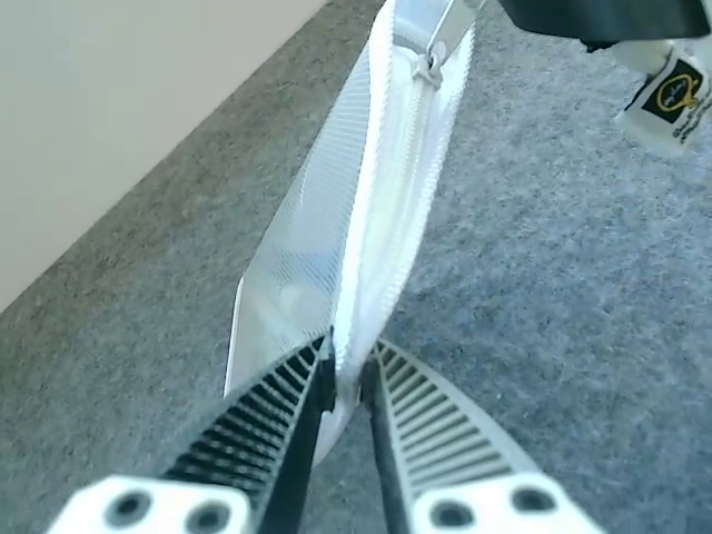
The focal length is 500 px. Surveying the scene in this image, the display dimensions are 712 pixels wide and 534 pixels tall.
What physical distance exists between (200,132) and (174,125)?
0.053m

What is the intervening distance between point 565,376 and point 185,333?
0.235 metres

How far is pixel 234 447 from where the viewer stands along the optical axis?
0.092 m

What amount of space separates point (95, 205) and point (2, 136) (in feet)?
0.302

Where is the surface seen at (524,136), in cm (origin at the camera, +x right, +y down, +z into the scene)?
(10.1, -8.0, 30.3)

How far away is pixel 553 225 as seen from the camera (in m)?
0.268

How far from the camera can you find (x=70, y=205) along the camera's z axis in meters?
0.461

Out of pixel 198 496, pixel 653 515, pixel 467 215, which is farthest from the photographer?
pixel 467 215

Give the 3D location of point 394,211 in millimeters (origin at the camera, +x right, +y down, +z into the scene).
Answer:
(10, -15, 134)

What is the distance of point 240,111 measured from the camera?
17.16 inches

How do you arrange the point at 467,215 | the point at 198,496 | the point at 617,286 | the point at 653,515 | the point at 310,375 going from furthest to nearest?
the point at 467,215, the point at 617,286, the point at 653,515, the point at 310,375, the point at 198,496

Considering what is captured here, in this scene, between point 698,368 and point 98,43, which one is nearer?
point 698,368

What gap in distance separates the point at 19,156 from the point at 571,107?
0.425 meters

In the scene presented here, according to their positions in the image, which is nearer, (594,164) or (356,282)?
(356,282)

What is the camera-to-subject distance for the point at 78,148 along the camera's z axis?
443 mm

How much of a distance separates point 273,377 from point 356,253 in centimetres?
3.8

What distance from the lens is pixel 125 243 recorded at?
410 millimetres

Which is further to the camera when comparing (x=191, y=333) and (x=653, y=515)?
(x=191, y=333)

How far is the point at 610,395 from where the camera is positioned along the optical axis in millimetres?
219

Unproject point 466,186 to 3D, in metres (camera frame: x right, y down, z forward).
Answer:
(0.066, -0.050, 0.302)

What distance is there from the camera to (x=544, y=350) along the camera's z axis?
0.784ft

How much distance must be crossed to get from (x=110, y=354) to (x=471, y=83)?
0.312 meters

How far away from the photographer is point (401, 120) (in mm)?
139
